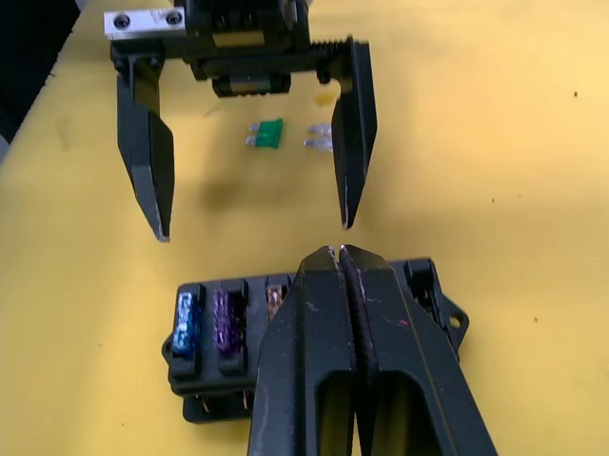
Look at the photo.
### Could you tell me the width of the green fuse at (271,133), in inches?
0.7 inches

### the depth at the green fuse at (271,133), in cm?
19.6 centimeters

